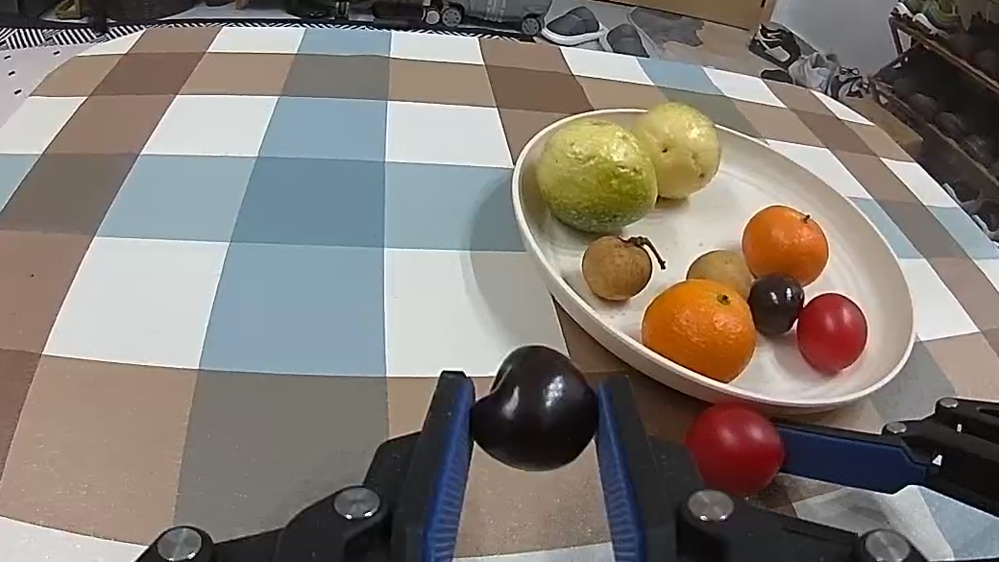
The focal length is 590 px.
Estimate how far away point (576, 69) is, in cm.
47.2
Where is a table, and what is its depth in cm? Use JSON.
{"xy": [186, 252], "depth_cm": 22.8}
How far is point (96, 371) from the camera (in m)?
0.172
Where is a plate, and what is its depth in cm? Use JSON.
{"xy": [881, 256], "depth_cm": 28.5}
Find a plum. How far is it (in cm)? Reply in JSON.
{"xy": [537, 420], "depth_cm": 11.3}
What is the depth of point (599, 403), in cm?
11.8
